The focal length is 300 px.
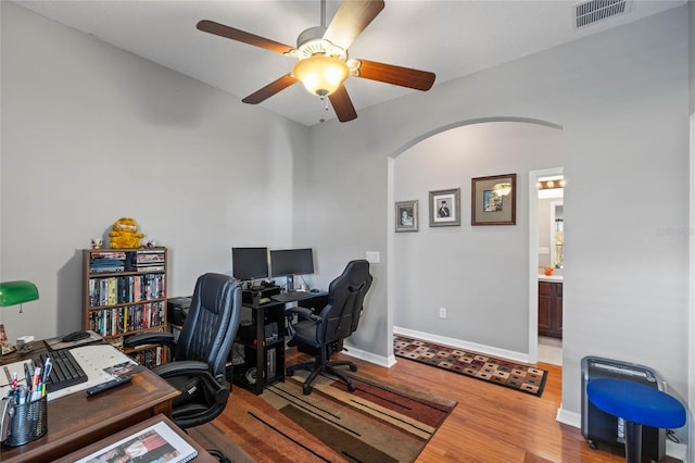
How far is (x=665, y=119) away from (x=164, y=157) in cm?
389

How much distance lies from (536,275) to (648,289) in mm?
1324

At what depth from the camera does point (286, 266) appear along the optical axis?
3574 mm

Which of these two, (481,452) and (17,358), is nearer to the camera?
(17,358)

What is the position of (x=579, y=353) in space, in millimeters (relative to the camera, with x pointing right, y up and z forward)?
(1734, -914, 2279)

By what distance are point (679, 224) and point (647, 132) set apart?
2.12 feet

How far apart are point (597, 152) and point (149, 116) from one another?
368 centimetres

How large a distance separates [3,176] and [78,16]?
1.25 meters

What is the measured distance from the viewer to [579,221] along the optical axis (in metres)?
2.29

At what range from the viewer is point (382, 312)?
341 centimetres

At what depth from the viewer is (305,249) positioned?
3.79 meters

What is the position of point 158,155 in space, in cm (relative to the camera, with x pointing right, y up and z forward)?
(-174, 69, 279)

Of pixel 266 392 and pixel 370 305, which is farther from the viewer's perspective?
pixel 370 305

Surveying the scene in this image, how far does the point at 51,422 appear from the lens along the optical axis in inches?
39.0

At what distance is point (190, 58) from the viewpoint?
268cm

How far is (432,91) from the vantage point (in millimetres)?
3066

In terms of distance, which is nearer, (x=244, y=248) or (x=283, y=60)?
(x=283, y=60)

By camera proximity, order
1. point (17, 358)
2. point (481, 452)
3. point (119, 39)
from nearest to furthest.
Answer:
1. point (17, 358)
2. point (481, 452)
3. point (119, 39)

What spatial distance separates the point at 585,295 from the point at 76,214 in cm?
388

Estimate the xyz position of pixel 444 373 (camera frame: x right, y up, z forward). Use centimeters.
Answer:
(100, -145, 313)

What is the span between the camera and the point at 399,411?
244 cm

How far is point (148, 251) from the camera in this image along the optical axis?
250 cm

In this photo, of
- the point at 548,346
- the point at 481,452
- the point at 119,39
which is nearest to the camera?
the point at 481,452
